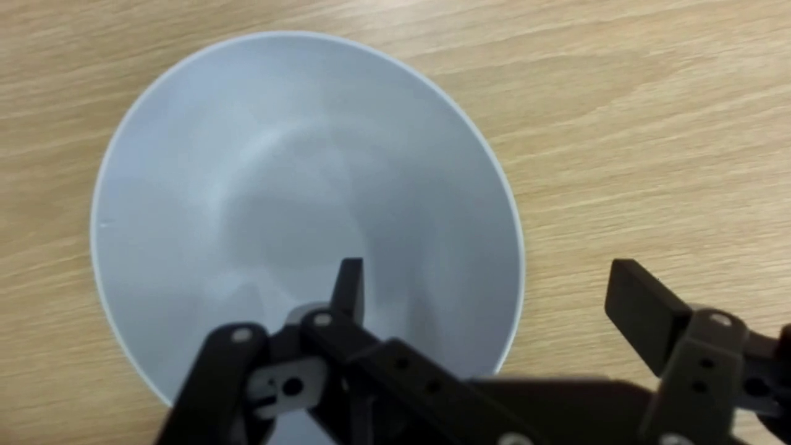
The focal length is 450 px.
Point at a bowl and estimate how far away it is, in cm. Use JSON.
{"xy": [298, 159], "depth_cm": 21.3}
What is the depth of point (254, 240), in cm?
21.7
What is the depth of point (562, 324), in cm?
23.2
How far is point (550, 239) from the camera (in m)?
0.23
